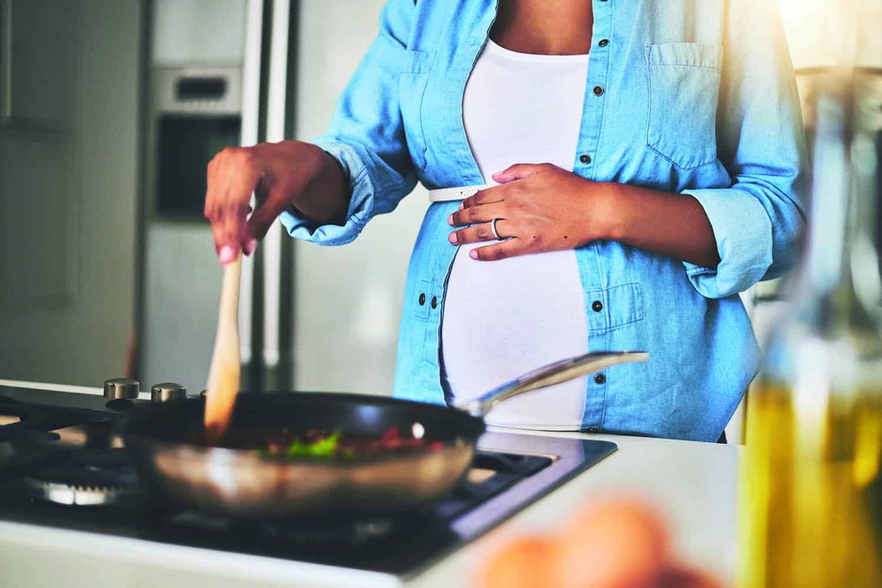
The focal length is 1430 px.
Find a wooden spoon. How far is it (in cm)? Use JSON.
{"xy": [224, 356], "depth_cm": 117.1}
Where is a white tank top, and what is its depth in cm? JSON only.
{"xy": [520, 286], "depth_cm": 181.3}
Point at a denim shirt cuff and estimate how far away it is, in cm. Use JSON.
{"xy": [733, 243], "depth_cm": 175.4}
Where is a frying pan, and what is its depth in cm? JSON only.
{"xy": [323, 478], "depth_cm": 98.6}
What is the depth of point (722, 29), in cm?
187.9
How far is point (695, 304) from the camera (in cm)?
185.3
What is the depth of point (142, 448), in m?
1.026
